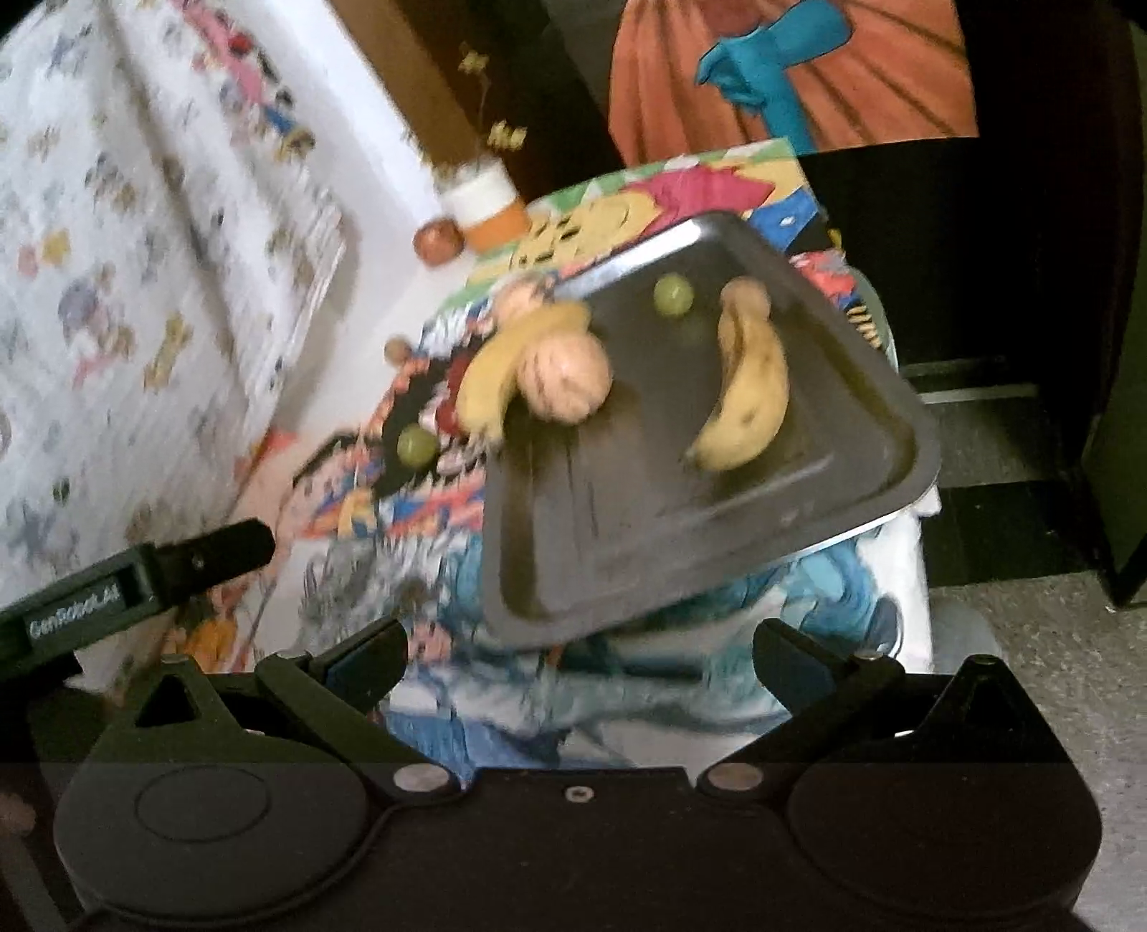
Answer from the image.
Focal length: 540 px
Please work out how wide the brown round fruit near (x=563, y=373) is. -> 5.1 cm
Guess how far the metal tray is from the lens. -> 24.4 cm
